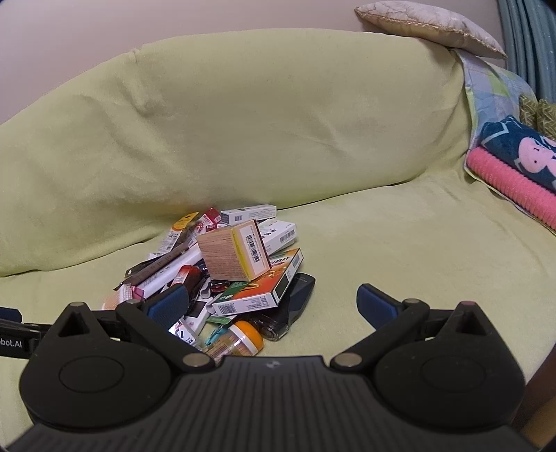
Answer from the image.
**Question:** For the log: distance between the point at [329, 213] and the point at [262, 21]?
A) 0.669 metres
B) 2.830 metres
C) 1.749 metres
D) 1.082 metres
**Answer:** A) 0.669 metres

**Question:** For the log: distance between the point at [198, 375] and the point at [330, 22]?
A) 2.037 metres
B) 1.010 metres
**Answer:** B) 1.010 metres

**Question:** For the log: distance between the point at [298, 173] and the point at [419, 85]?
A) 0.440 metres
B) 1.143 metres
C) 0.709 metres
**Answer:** A) 0.440 metres

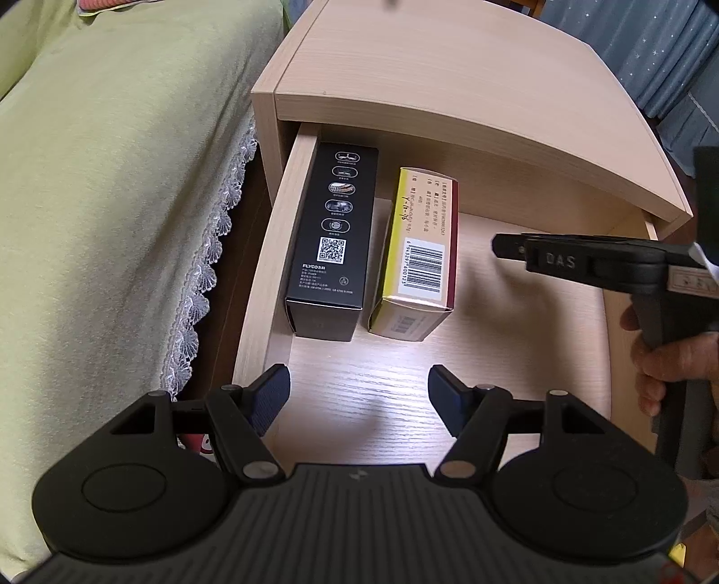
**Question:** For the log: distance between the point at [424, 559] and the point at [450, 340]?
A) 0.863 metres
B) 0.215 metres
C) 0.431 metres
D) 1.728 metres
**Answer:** B) 0.215 metres

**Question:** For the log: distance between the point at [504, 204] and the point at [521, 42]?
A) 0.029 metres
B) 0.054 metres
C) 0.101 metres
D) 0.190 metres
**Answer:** D) 0.190 metres

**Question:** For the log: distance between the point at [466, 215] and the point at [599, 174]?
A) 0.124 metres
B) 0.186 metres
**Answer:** A) 0.124 metres

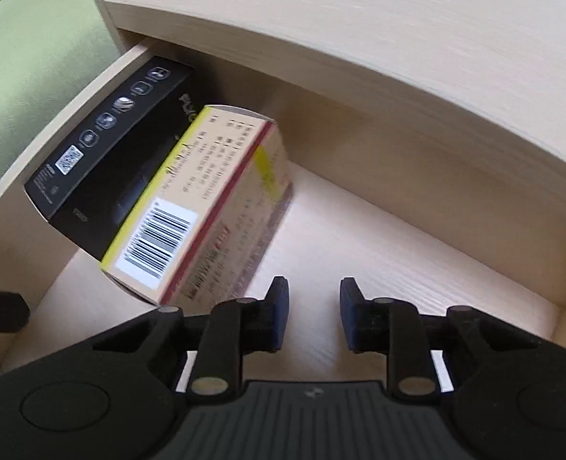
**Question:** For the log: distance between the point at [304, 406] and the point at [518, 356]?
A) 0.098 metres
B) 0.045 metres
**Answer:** B) 0.045 metres

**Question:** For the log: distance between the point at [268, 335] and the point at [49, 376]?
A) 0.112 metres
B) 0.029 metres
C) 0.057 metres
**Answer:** C) 0.057 metres

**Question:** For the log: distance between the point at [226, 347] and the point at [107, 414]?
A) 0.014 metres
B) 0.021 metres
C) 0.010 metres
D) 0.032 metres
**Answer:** D) 0.032 metres

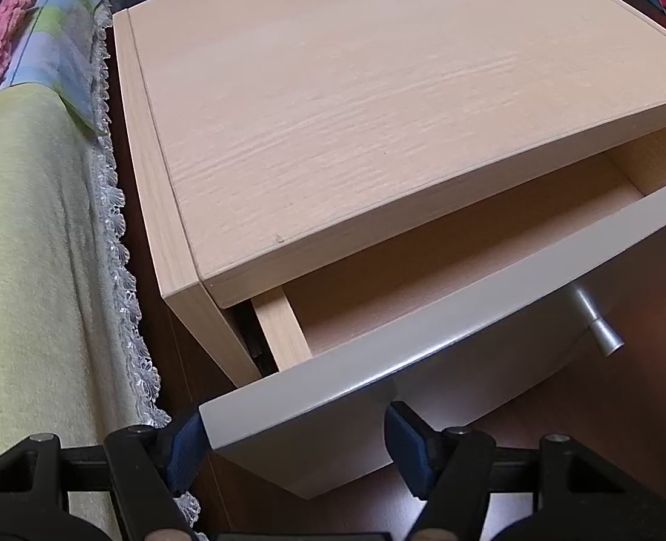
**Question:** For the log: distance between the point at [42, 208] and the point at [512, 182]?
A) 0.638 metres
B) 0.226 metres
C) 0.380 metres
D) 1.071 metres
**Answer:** C) 0.380 metres

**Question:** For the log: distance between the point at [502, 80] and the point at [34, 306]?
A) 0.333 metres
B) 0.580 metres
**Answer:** A) 0.333 metres

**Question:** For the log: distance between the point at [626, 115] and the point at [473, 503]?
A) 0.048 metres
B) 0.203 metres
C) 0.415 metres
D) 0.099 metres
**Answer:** B) 0.203 metres

